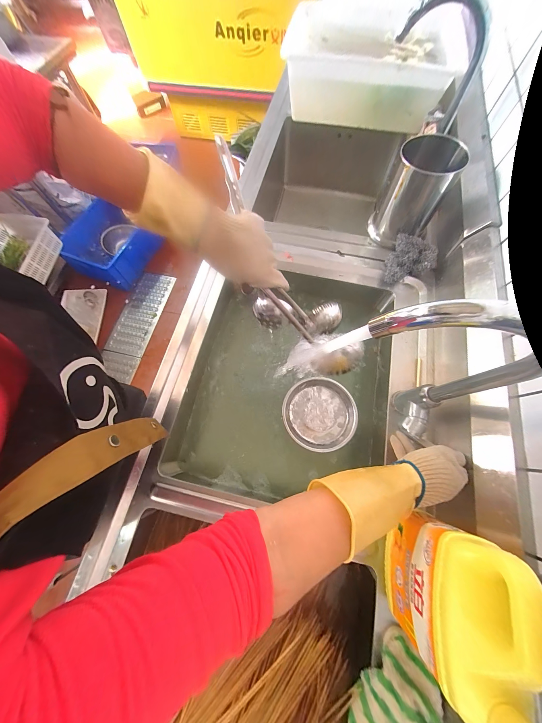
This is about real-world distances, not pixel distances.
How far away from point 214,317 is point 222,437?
316mm

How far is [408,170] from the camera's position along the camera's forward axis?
477 millimetres

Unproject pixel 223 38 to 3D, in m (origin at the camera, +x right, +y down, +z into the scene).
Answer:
(-0.274, -1.855, 1.355)

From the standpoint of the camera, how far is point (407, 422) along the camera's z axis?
0.407 metres

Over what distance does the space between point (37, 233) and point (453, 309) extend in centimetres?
197.7

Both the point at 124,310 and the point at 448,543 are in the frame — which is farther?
the point at 124,310

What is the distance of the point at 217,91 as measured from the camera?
5.463 feet

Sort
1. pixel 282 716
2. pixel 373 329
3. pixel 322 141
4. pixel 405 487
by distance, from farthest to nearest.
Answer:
pixel 322 141, pixel 282 716, pixel 405 487, pixel 373 329

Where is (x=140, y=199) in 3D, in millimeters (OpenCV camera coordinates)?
(-156, -194, 282)

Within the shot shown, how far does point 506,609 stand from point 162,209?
1.743 feet

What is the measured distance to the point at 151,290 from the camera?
1.522m

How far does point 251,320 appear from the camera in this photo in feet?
2.121

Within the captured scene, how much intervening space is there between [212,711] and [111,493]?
345 mm

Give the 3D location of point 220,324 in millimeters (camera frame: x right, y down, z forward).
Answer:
(-136, -101, 641)

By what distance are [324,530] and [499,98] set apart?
0.937 metres

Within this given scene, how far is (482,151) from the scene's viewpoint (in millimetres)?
534

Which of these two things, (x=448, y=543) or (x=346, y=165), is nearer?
(x=448, y=543)

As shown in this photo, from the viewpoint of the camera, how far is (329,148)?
0.880m

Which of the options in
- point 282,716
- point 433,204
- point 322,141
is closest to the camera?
point 282,716

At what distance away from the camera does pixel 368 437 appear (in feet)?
1.705

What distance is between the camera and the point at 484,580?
227mm

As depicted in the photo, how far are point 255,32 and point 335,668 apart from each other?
2.567 metres
